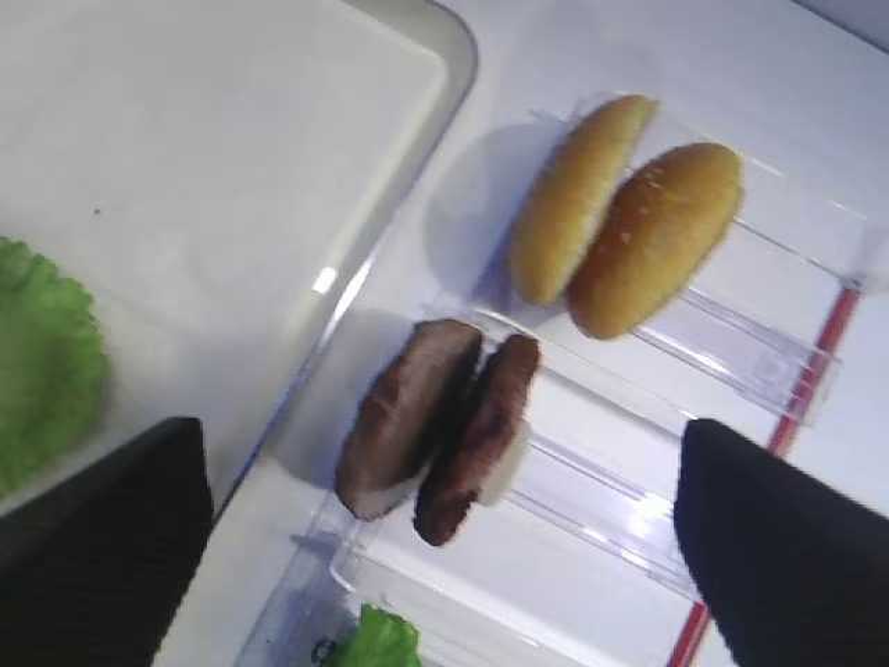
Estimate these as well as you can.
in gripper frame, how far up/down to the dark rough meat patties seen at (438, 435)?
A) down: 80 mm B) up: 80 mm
A

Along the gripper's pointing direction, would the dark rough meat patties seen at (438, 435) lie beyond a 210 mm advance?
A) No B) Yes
A

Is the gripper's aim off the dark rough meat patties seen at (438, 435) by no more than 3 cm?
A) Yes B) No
B

